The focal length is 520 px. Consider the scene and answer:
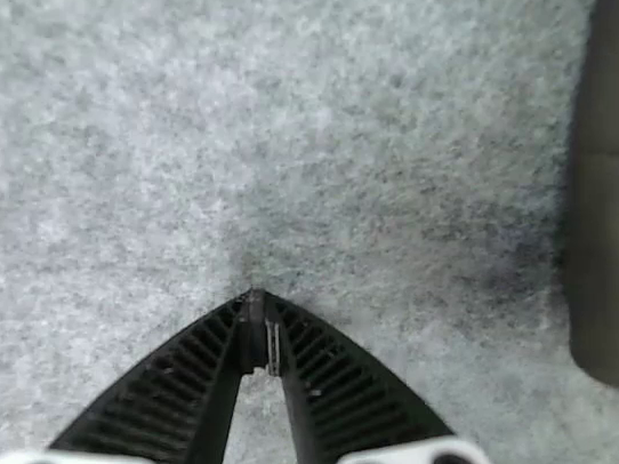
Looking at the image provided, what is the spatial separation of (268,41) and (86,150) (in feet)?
0.138

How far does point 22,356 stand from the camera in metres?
0.120

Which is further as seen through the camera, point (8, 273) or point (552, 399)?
point (552, 399)

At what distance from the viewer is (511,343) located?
124 millimetres

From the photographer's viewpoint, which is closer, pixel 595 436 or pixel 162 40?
pixel 162 40

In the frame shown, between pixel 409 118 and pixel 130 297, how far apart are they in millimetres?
71

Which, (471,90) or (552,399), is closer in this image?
(471,90)

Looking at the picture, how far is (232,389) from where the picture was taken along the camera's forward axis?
0.107m

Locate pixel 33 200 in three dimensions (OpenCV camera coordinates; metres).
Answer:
(-0.057, -0.006, 0.105)

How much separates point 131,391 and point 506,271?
0.080 m

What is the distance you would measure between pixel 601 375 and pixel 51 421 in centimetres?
13.1

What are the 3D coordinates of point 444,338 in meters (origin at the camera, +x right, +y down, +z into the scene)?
(0.031, 0.025, 0.123)

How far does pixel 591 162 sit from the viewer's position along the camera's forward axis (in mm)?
103

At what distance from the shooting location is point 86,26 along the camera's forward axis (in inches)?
3.62

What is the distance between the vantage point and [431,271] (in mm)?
115

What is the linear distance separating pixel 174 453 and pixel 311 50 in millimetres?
72

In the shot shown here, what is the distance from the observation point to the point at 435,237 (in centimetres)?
11.2

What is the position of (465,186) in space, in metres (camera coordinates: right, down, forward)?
(0.032, -0.009, 0.108)

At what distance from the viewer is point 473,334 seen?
12.3cm

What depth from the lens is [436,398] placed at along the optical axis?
130mm

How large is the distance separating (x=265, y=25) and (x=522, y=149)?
55mm
